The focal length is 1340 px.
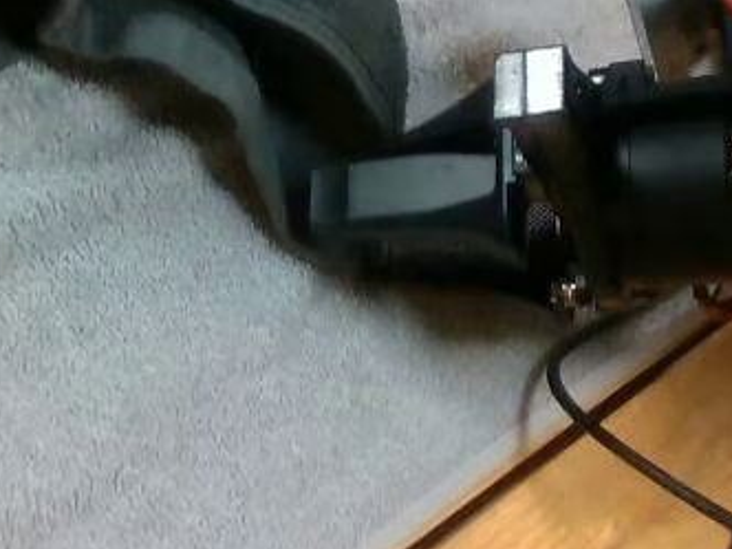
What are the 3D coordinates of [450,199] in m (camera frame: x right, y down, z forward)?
(0.025, -0.022, 0.401)

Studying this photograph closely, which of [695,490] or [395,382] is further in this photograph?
[695,490]

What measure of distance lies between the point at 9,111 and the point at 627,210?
0.19 m

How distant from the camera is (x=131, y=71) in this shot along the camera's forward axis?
1.421 feet

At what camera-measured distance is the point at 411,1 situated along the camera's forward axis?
0.52 m

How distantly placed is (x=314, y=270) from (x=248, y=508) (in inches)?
3.43

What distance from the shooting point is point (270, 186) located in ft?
1.42

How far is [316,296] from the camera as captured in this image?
44.9cm

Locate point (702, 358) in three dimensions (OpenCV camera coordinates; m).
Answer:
(0.135, 0.034, 0.554)

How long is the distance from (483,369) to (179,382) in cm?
12.4

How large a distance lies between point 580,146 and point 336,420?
0.407ft

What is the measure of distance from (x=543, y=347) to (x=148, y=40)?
0.19 m

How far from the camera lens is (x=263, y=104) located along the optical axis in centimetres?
43.9

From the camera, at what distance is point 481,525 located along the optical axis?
0.46 m

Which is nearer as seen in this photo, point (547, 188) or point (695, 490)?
point (547, 188)

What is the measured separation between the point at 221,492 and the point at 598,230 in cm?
13.7

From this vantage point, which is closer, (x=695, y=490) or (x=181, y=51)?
(x=181, y=51)

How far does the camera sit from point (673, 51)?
1.414 ft

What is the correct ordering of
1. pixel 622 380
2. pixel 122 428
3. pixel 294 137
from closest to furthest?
pixel 122 428 < pixel 294 137 < pixel 622 380

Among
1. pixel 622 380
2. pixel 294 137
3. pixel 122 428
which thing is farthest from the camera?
pixel 622 380

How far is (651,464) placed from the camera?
510 mm

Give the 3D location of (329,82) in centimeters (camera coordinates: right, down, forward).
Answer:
(-1.2, -6.2, 43.4)

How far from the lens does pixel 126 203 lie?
417 millimetres
